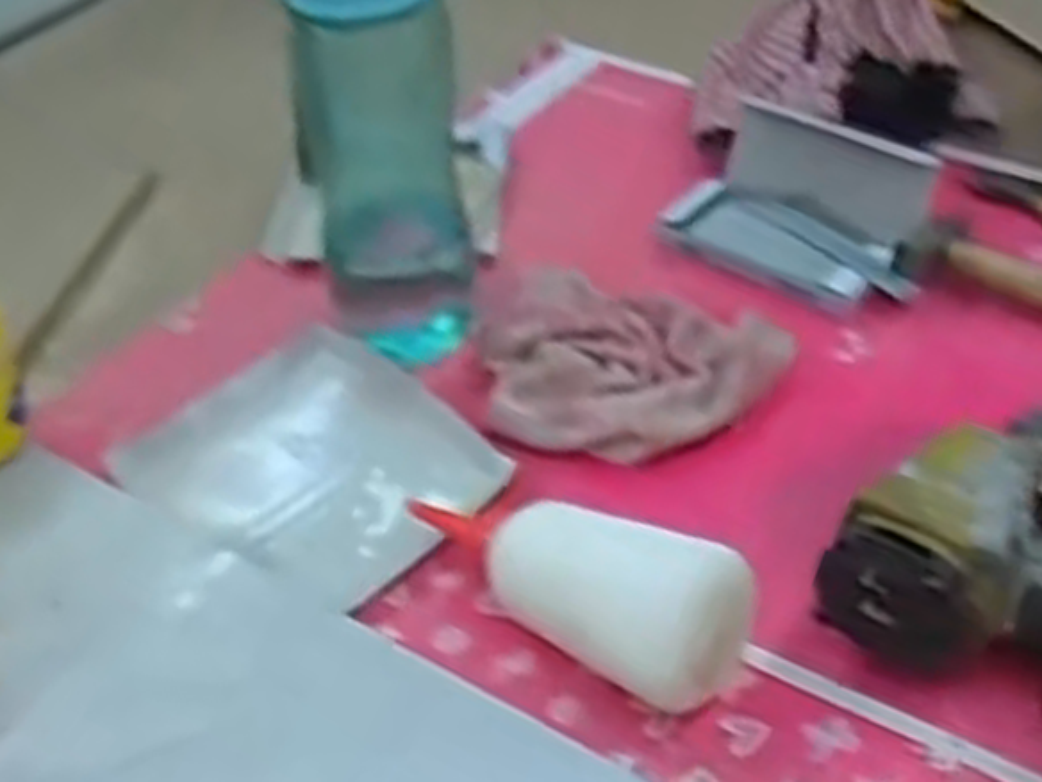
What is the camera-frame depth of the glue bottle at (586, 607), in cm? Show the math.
Edge pixels: (410, 514), (755, 607)
True span across the line of sight ≈ 14.5 cm
Span in the image = √((755 - 410)² + (607 - 514)²) = 357 px
Focal length ≈ 1430 px
Depth = focal length × true span / span in the image = 1430 × 14.5 / 357 = 58.1 cm
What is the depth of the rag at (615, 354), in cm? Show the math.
Edge pixels: (486, 297), (787, 370)
True span across the line of sight ≈ 15.3 cm
Span in the image = √((787 - 486)² + (370 - 297)²) = 310 px
Depth = focal length × true span / span in the image = 1430 × 15.3 / 310 = 70.6 cm
